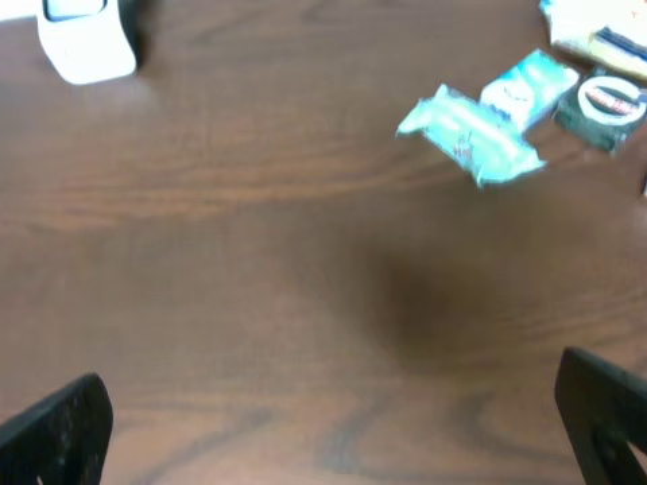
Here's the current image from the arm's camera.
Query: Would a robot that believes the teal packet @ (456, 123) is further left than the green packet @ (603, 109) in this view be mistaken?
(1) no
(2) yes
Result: 1
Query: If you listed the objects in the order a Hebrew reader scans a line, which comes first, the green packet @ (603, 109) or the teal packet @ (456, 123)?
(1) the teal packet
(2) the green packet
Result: 2
